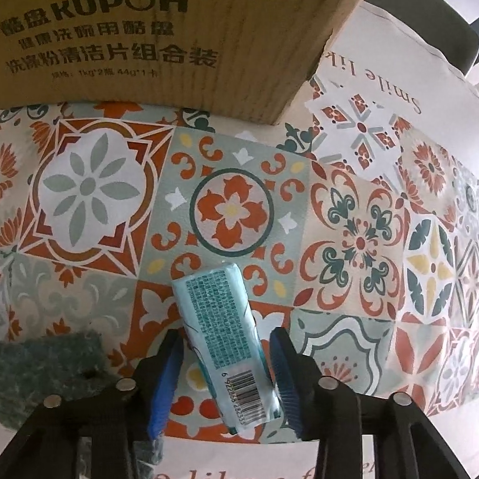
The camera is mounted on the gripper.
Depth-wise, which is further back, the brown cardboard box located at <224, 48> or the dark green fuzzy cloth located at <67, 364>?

The dark green fuzzy cloth

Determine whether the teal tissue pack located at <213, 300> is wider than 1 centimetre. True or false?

True

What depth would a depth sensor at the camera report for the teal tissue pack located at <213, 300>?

9.4 centimetres

